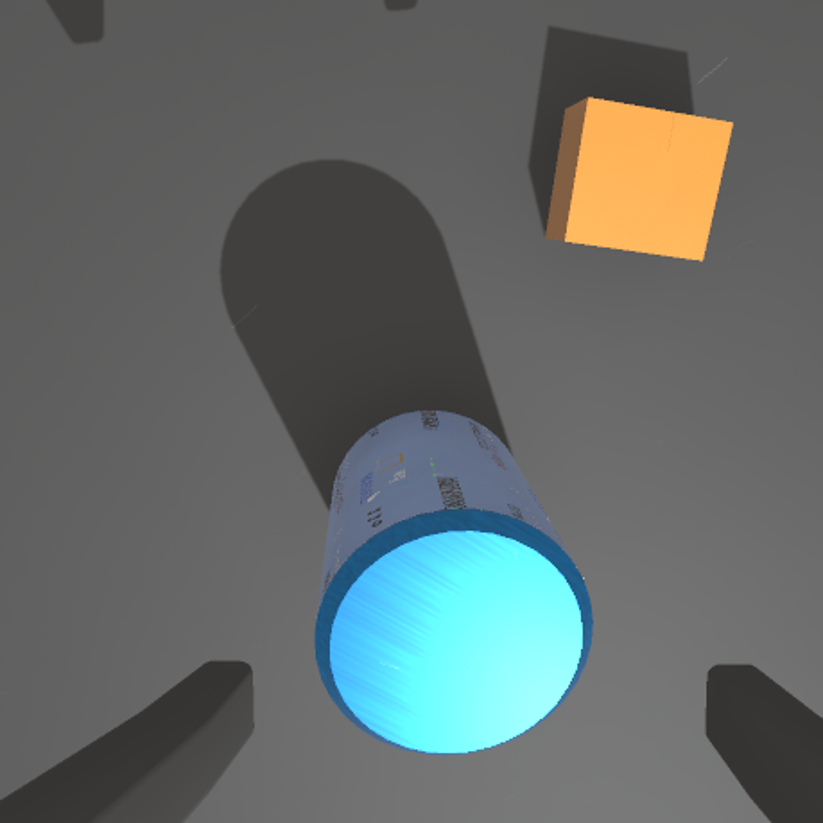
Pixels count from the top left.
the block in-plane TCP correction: Right: 50 millimeters / up: 124 millimeters.
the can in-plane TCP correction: Left: 9 millimeters / up: 6 millimeters.
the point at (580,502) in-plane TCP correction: Right: 40 millimeters / up: 13 millimeters.
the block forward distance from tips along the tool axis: 121 millimeters.
